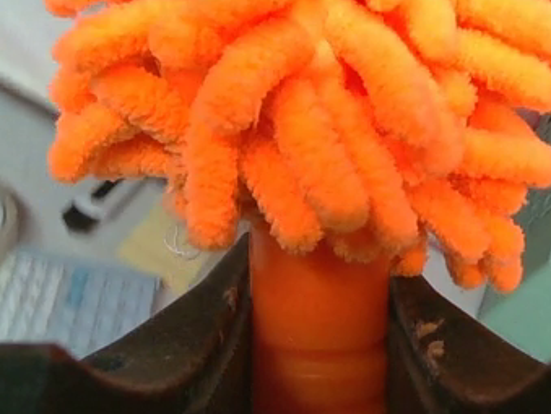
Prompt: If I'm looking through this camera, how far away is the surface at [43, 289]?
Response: The surface at [43, 289] sits about 0.374 meters away.

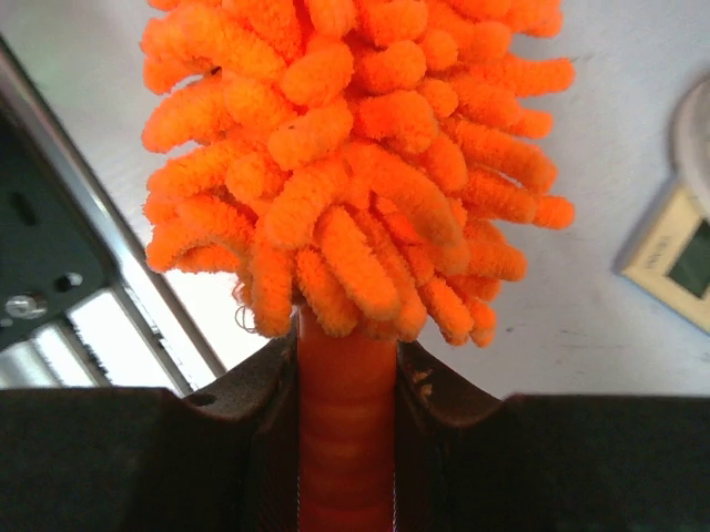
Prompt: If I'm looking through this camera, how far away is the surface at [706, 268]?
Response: The surface at [706, 268] sits about 0.203 meters away.

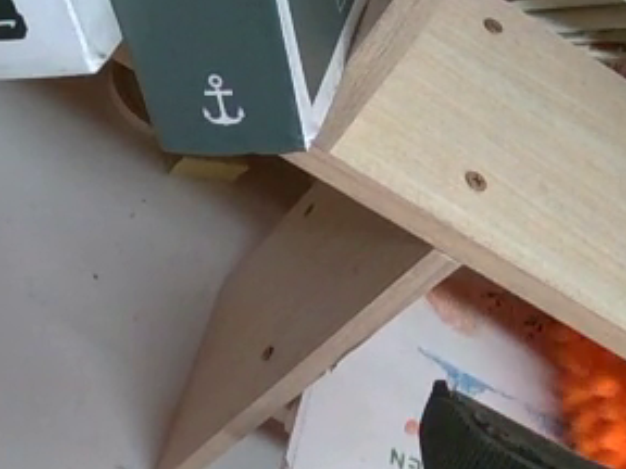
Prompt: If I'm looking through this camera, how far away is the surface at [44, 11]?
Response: The surface at [44, 11] sits about 0.188 meters away.

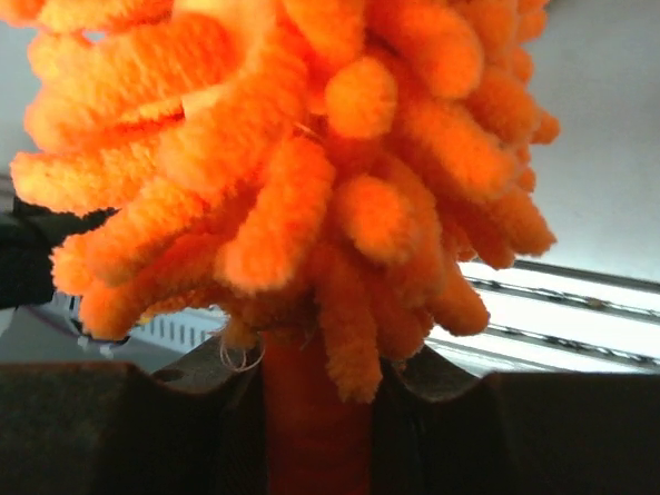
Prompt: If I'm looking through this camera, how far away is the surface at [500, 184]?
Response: The surface at [500, 184] sits about 0.067 meters away.

